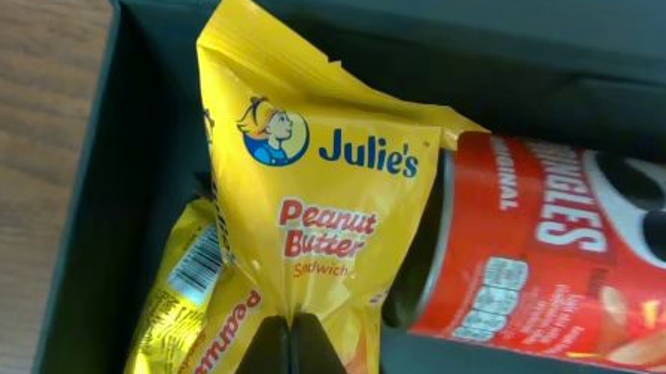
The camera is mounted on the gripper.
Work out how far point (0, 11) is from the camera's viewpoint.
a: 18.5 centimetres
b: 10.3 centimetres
a
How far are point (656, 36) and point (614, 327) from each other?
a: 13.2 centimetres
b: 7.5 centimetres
b
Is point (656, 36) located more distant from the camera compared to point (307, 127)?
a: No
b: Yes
b
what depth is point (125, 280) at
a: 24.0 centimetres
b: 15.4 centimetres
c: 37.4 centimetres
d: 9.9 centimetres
b
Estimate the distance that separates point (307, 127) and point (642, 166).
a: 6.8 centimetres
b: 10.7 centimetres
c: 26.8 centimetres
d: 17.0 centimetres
b
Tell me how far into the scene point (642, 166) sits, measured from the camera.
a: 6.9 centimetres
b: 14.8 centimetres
b
